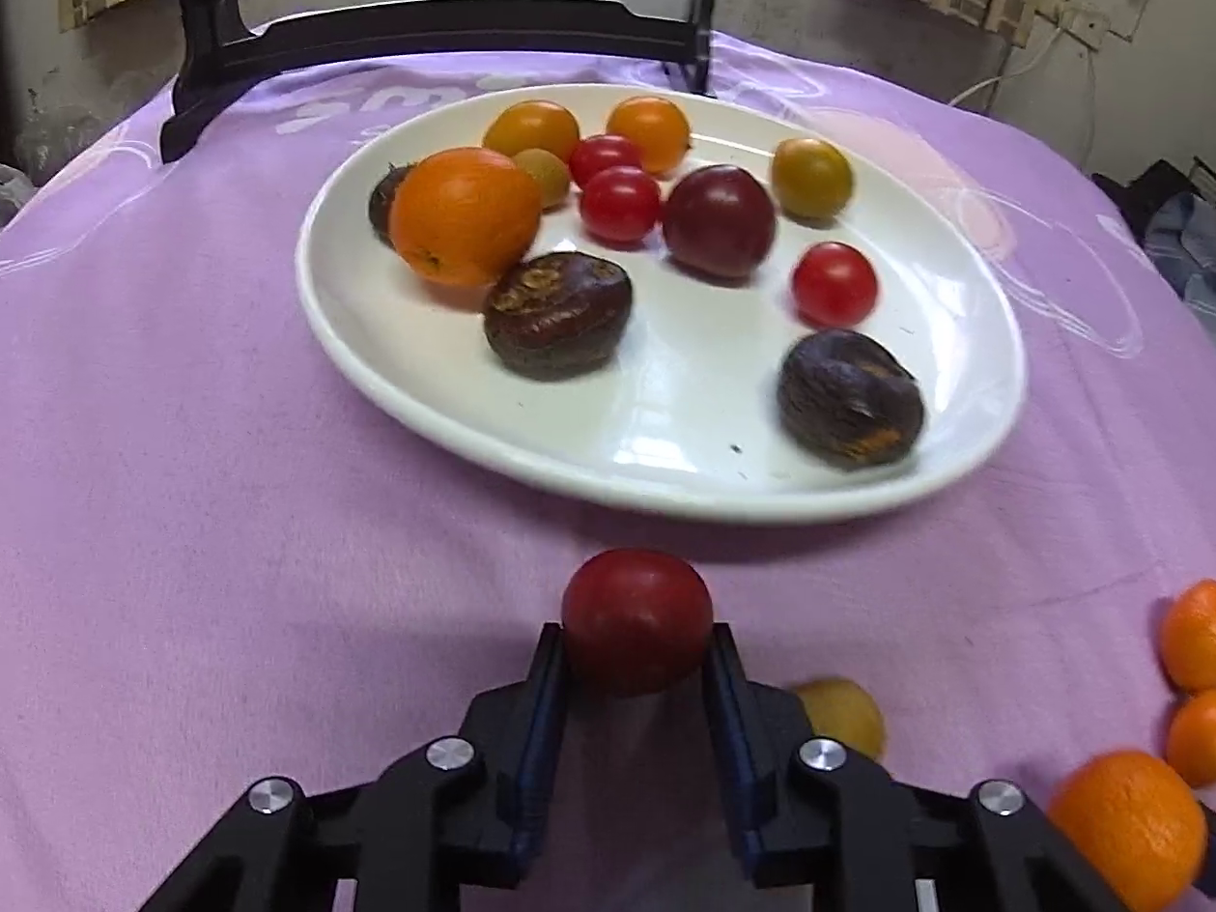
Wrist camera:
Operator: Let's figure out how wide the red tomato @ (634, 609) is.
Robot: ~1.1 inches.
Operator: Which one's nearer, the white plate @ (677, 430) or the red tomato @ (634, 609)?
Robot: The red tomato.
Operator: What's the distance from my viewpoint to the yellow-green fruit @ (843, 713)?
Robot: ~4.4 inches.
